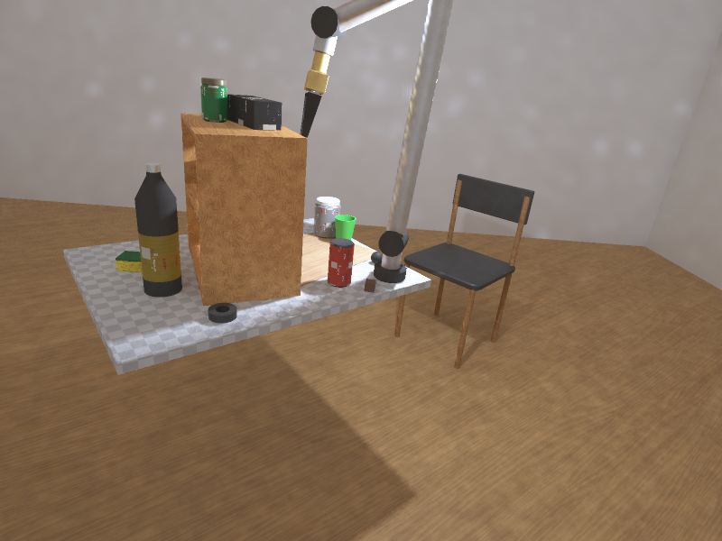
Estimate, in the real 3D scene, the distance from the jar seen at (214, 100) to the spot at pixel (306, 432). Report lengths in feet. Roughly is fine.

Around 4 ft

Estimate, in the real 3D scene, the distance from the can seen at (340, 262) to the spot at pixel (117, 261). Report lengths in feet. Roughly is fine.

Around 2 ft

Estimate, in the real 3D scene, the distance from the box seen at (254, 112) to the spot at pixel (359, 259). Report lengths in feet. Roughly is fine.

Around 2 ft

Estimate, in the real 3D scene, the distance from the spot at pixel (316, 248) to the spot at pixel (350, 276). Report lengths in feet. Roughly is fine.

Around 1 ft

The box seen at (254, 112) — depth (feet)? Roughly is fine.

Around 3 ft

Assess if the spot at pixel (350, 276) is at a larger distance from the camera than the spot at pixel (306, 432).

No

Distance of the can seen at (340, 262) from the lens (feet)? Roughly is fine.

Around 4 ft

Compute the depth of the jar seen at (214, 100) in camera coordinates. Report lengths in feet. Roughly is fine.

Around 4 ft

